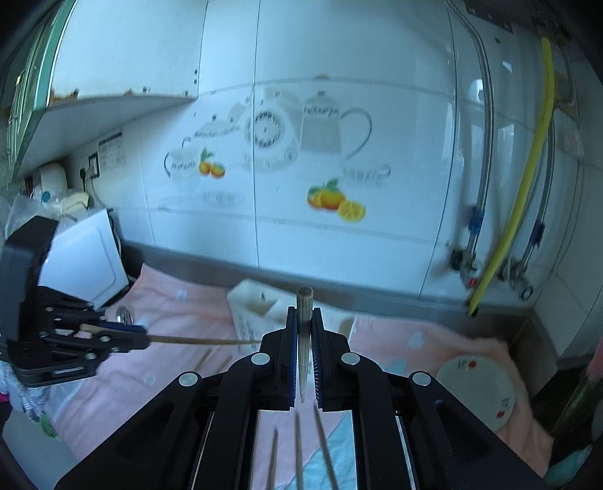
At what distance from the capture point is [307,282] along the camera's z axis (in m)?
0.445

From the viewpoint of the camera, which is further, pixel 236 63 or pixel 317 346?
pixel 236 63

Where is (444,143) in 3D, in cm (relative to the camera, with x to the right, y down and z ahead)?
(22.0, -17.4, 27.5)

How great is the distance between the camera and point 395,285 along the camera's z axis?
0.412m

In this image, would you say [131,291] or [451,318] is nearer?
[451,318]

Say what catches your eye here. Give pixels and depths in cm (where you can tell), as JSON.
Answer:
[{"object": "holder", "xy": [260, 305], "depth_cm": 38.0}, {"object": "white appliance", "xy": [87, 256]}]

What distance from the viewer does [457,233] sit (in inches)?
13.04

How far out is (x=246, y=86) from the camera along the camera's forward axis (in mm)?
313

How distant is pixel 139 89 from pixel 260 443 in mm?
559

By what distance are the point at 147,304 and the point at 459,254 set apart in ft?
2.304

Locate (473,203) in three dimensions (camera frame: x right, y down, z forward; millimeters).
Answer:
(286, -88, 298)

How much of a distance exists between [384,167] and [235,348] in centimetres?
42.3

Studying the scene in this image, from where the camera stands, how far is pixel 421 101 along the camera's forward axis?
0.839 ft

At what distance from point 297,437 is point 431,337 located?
0.310 meters

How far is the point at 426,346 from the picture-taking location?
39.8cm

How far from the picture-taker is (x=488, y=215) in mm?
296

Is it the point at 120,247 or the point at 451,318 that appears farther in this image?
the point at 120,247

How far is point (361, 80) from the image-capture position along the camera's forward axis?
0.877 ft
